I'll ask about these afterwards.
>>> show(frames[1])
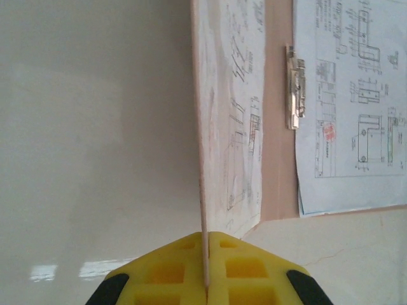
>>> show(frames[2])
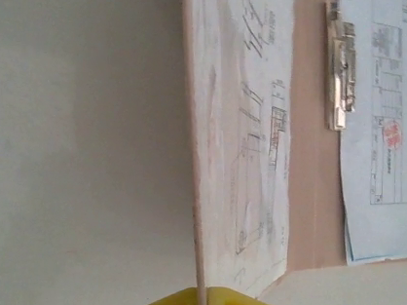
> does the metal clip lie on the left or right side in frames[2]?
Right.
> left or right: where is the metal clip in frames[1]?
Right.
